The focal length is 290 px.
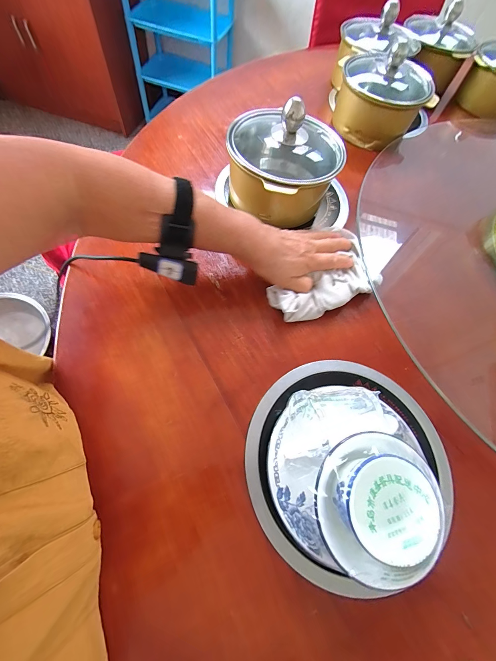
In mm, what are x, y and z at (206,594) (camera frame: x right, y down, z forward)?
(-36, 224, 242)

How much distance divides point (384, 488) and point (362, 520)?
3.0 centimetres

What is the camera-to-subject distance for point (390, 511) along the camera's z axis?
0.722ft

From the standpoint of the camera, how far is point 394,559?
209 mm

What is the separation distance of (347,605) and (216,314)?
31.2cm

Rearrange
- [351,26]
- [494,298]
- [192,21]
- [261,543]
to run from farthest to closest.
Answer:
[192,21], [351,26], [494,298], [261,543]

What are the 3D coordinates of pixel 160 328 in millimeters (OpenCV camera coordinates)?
(-107, -3, 350)

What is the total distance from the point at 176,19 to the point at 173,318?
190.4cm

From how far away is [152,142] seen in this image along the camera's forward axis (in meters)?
0.49

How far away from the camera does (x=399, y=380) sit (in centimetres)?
34.9

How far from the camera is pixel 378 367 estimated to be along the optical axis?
1.158 feet

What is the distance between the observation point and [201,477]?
11.11 inches

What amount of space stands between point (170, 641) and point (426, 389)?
35.0cm

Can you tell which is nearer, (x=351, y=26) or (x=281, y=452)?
(x=281, y=452)

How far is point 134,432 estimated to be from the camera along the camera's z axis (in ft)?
0.96

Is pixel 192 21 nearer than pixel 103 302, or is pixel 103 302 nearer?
pixel 103 302

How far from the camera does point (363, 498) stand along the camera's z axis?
0.723 feet

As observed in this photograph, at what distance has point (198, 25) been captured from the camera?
140.3cm

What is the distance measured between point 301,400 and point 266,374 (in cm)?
5.6

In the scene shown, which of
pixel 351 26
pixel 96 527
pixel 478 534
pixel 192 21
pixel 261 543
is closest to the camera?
pixel 96 527

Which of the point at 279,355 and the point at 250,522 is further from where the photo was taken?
the point at 279,355

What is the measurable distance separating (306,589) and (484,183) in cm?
101.5

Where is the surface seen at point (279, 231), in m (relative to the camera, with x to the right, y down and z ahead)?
(0.039, -0.123, 0.356)
